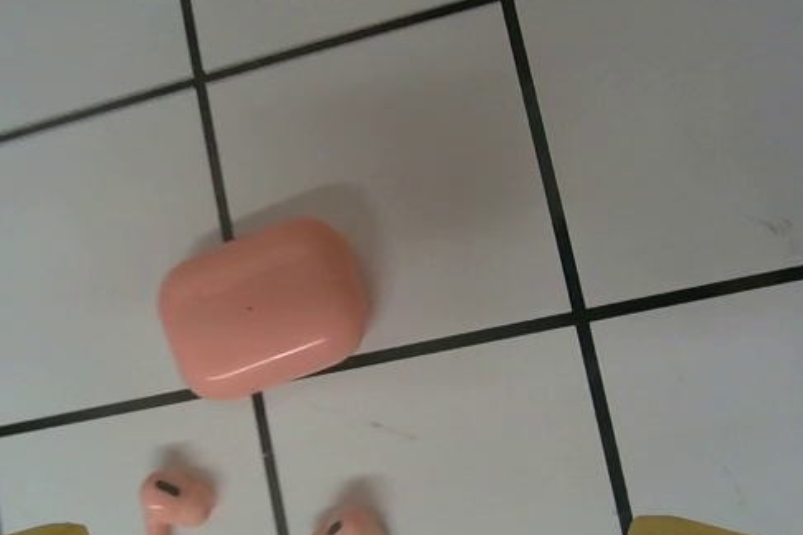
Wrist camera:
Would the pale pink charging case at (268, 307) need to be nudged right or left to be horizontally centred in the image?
Right
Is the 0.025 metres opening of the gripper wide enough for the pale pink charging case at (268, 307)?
No
